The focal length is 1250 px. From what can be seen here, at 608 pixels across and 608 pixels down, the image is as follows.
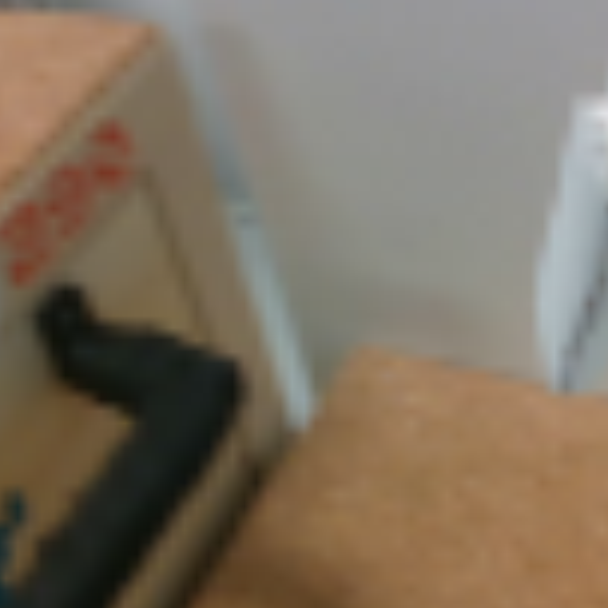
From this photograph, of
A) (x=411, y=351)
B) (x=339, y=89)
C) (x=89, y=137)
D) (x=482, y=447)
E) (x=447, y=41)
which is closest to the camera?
(x=89, y=137)

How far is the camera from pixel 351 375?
634 millimetres

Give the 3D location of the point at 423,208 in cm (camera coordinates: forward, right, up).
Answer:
(56.4, 5.4, 4.3)

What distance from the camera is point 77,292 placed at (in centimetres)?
46.1

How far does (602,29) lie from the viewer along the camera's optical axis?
1.509ft

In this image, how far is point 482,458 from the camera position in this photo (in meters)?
0.578

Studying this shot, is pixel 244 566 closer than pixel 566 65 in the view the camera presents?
No

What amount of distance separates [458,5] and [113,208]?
15.4cm

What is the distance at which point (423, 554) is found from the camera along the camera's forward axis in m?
0.546

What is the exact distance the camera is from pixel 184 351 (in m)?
0.445

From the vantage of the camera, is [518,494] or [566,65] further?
[518,494]

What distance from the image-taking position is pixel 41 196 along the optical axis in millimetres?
443

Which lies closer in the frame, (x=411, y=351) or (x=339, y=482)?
(x=339, y=482)

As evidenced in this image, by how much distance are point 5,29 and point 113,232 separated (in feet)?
0.350

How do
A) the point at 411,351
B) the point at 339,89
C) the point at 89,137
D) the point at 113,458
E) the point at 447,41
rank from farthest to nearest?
the point at 411,351 > the point at 339,89 > the point at 447,41 > the point at 89,137 > the point at 113,458

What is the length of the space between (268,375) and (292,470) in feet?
0.157

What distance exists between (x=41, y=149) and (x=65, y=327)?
6.5 centimetres

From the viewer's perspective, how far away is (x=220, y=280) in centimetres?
55.4

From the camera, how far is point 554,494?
554 millimetres

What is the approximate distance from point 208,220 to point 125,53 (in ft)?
0.286

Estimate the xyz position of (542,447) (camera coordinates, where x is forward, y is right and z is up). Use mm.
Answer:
(576, 110, -66)

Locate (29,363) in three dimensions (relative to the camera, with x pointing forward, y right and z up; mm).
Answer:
(454, -99, -22)

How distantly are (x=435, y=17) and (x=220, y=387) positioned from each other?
0.571 feet
